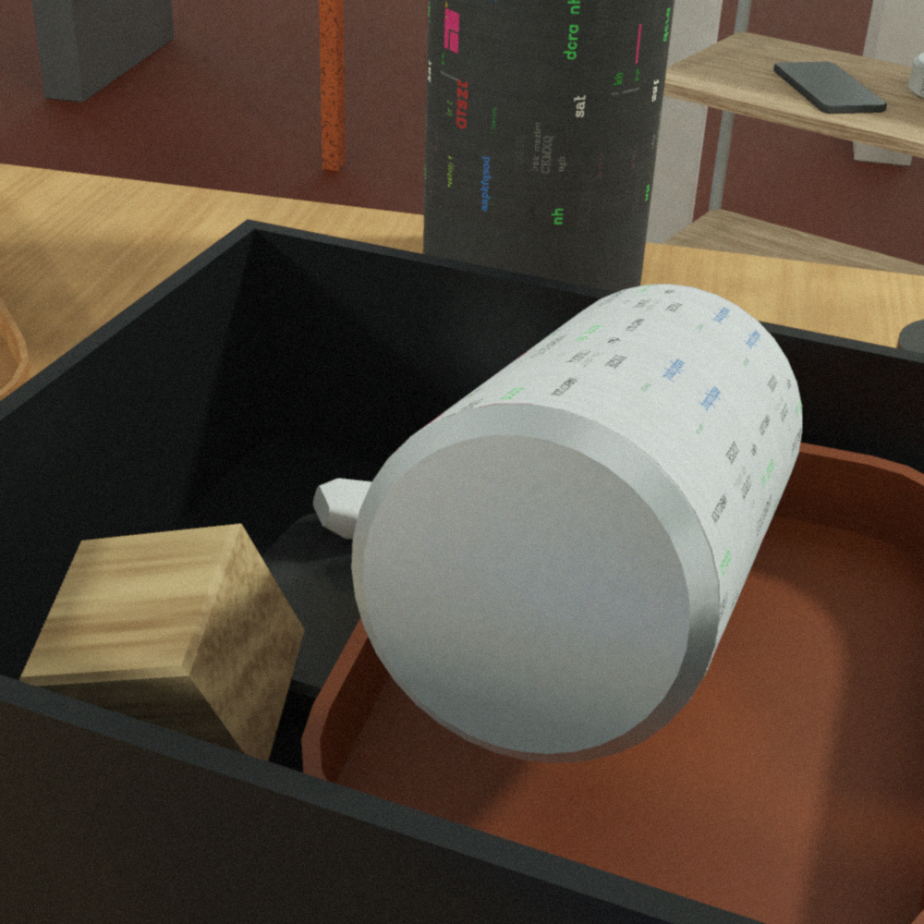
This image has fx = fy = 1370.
**Question:** In terms of distance from the camera, does point (451,601) exceed the cube at (174,636)? Reply YES or NO.
**Answer:** NO

**Question:** In terms of distance from the camera, does the can at (581,526) exceed point (367,230)? Reply YES or NO.
**Answer:** NO

**Question:** In terms of distance from the camera, does point (264,473) exceed point (770,35)? Reply YES or NO.
**Answer:** NO

**Question:** In terms of distance from the camera, does point (368,895) exceed point (633,103)? Reply YES or NO.
**Answer:** NO

**Question:** how far the cube at (174,636) from the can at (581,526)
**Answer:** about 9.8 centimetres

**Question:** What's the camera's distance to point (555,773)?
**Answer:** about 29.4 centimetres

**Question:** How far is point (264,473) to point (633,103)?
**Answer:** about 18.6 centimetres

**Question:** For the log: distance between point (368,895) and point (555,773)?
**Answer:** about 7.8 centimetres

